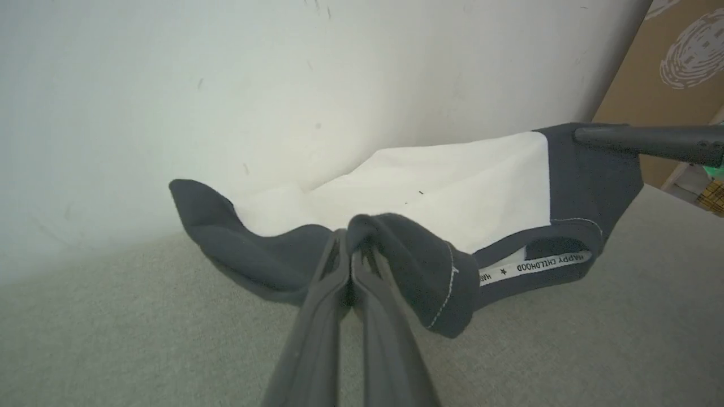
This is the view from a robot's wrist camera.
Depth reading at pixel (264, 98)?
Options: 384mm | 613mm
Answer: 384mm
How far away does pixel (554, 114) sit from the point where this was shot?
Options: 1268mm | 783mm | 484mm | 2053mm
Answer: 783mm
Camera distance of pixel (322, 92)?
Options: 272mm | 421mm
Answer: 421mm
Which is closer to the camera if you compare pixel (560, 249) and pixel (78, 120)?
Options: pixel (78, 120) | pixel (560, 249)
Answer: pixel (560, 249)
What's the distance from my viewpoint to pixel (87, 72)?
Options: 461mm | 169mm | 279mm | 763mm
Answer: 279mm
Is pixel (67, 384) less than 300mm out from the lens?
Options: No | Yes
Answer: Yes
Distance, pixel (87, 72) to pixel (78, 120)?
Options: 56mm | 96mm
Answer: 56mm
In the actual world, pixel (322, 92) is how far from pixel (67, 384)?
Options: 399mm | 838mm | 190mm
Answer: 399mm
